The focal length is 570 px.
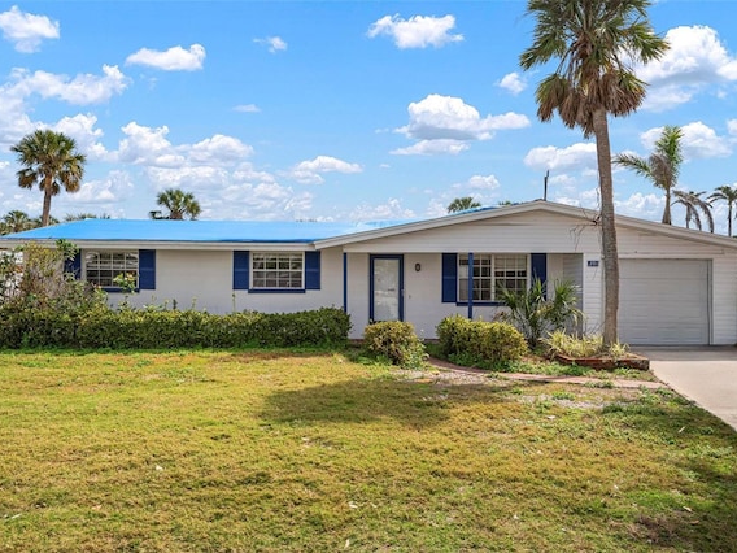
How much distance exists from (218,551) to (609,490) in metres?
3.20

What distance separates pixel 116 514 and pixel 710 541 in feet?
14.1

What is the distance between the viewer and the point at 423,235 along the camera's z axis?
1393 cm

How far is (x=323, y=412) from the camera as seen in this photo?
7.11 m

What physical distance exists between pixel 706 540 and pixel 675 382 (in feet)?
20.1

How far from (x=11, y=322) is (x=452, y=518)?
452 inches

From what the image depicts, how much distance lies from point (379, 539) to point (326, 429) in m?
2.44

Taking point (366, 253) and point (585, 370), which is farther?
point (366, 253)

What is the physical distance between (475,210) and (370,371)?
5.65 metres

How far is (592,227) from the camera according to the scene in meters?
13.8

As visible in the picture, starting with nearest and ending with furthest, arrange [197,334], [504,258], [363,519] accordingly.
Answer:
1. [363,519]
2. [197,334]
3. [504,258]

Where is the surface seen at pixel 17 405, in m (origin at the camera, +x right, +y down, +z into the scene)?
(-4.54, 1.67, 7.42)

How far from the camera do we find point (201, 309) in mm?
14826

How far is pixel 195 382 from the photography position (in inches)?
352

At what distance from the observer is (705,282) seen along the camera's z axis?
46.4ft

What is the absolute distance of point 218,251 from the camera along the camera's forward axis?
49.1 ft

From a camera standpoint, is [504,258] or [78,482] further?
[504,258]

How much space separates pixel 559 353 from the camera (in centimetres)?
1137

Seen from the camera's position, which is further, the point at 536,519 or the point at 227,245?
the point at 227,245

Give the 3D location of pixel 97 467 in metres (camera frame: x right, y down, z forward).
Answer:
(-2.43, 1.72, 5.14)

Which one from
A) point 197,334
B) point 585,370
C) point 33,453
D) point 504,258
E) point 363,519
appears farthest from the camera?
point 504,258

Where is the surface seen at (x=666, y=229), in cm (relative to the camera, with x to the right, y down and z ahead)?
(706, -112, 1362)

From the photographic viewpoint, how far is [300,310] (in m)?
14.9
